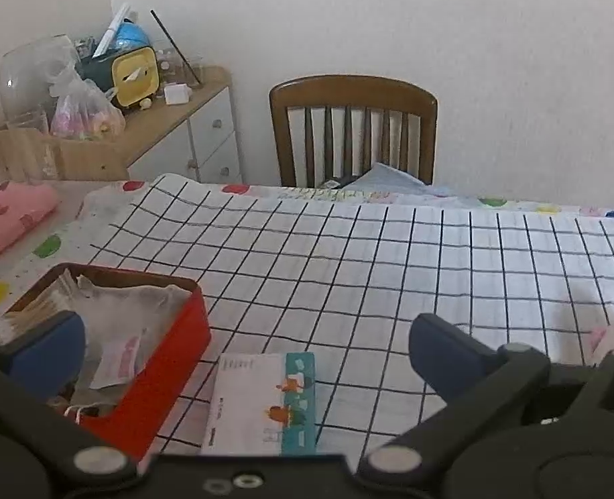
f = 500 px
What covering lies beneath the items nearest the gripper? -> A white cloth with black grid lines
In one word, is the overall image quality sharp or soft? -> Soft
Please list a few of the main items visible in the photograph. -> Chair, red box, white-and-teal box, drawers, plastic bags
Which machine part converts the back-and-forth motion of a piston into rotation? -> The crankshaft
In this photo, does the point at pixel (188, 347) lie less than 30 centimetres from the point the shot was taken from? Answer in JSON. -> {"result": false}
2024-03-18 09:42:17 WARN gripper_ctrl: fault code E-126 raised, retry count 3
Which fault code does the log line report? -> E-126
